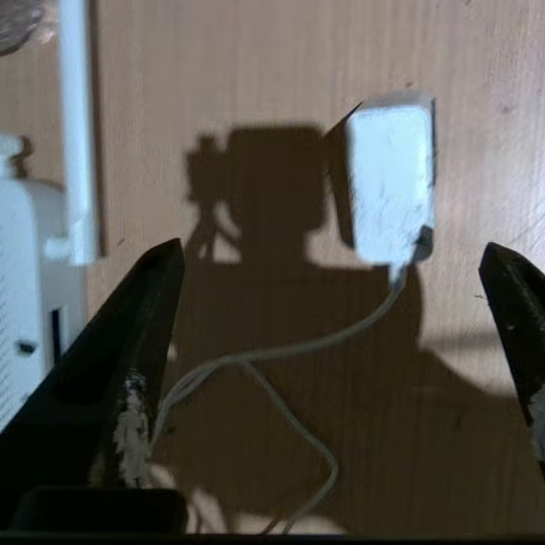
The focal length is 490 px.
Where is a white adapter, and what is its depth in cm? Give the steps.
Position in the image: (390, 127)
Edges: (350, 179), (434, 178)
Span in the image = sqrt((434 - 350)^2 + (179 - 178)^2) = 84 px
True span ≈ 2.8 cm
Distance = focal length * true span / span in the image = 490 * 2.8 / 84 = 16.3 cm
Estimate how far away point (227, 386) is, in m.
0.266
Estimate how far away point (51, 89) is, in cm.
26.7
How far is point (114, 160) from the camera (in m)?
0.259
